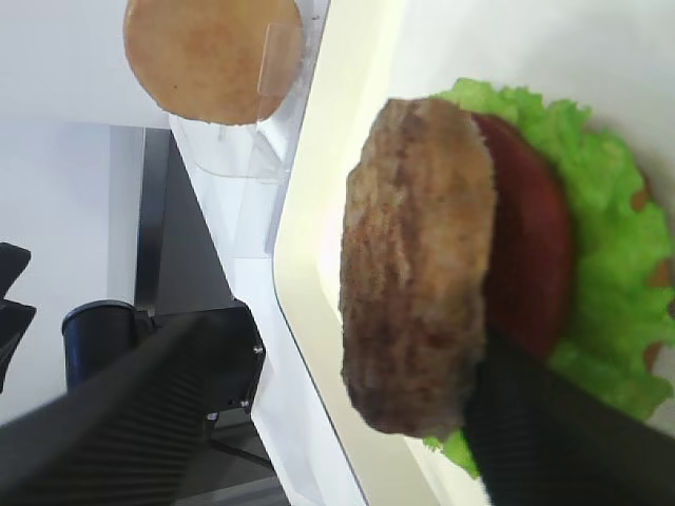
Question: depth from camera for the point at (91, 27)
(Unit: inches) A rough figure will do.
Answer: 25 in

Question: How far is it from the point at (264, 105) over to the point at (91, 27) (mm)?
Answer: 453 mm

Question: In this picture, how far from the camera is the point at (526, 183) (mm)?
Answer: 121 mm

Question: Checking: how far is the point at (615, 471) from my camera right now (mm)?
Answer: 61 mm

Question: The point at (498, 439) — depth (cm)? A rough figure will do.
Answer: 10 cm

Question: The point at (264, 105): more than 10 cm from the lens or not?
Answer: Yes

